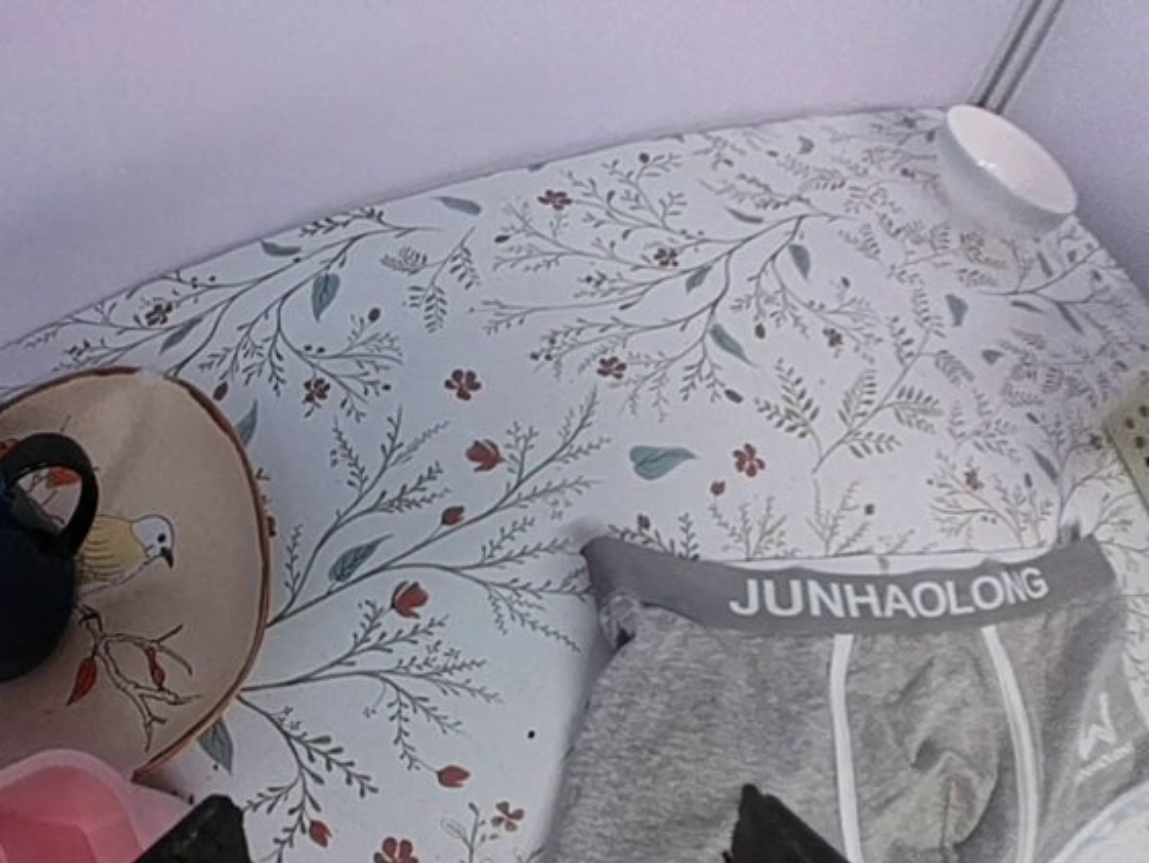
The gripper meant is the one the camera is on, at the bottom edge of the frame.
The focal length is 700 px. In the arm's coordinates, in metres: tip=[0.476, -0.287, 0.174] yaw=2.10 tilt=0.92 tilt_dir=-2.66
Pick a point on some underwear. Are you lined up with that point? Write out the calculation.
Underwear: pixel (947, 722)
Where the gripper would land if lowered vertically: (466, 821)
Error right in the image ≈ 0.223 m
Error up in the image ≈ 0.023 m
Image right, in the arm's axes = (cos(yaw), sin(yaw)) = (cos(2.10), sin(2.10)) = (-0.505, 0.863)
Image up, in the arm's axes = (-sin(yaw), cos(yaw)) = (-0.863, -0.505)
Move = error right · image right + error up · image up = 0.223 · (-0.505, 0.863) + 0.023 · (-0.863, -0.505) = (-0.132, 0.181) m
Target = tip + move = (0.476, -0.287) + (-0.132, 0.181) = (0.344, -0.106) m
Length of the move = √((-0.132)² + 0.181²) = 0.224 m
Lined up (within 0.02 m)? 0.224 ≥ 0.02, so no
